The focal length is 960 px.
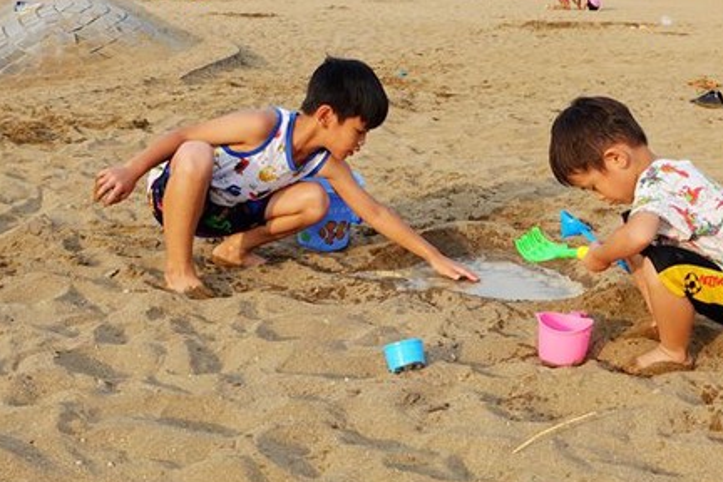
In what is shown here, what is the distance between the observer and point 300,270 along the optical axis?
13.8 feet

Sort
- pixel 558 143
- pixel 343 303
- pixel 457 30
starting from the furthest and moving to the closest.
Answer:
pixel 457 30, pixel 343 303, pixel 558 143

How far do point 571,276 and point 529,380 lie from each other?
4.36 ft

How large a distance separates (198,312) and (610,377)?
1528 millimetres

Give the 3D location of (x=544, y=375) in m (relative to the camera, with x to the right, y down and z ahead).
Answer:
(0.58, 0.43, 3.02)

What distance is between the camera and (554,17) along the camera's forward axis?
58.3 ft

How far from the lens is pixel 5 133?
6601mm

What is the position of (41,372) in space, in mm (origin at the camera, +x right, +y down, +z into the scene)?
(-991, 407, 2997)

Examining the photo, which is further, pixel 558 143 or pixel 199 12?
pixel 199 12

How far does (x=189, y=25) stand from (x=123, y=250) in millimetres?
10288

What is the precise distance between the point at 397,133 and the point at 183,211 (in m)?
3.48

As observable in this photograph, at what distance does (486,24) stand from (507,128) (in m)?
9.38

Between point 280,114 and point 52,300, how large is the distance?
3.86 ft

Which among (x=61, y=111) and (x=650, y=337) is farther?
(x=61, y=111)

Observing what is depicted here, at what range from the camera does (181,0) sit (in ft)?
77.8

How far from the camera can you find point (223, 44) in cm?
1109

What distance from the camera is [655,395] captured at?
2.85m

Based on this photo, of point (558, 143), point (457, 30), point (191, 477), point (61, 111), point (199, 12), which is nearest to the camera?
point (191, 477)

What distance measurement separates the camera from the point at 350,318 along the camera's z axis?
3537mm

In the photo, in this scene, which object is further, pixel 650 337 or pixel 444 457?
pixel 650 337

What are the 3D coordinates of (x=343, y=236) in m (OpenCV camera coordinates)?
(-0.08, -0.02, 4.58)

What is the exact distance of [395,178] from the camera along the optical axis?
5.85 metres

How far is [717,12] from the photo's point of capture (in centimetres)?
2039
